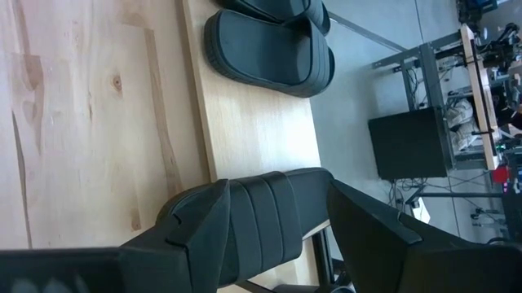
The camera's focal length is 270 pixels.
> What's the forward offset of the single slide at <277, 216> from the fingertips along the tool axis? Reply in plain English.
The forward offset of the single slide at <277, 216> from the gripper's fingertips along the approach axis is 12.1 cm.
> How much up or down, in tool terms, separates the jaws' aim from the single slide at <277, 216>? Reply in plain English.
In the wrist view, the vertical jog that puts the tool tip in line with the single slide at <277, 216> is 10.0 cm down.
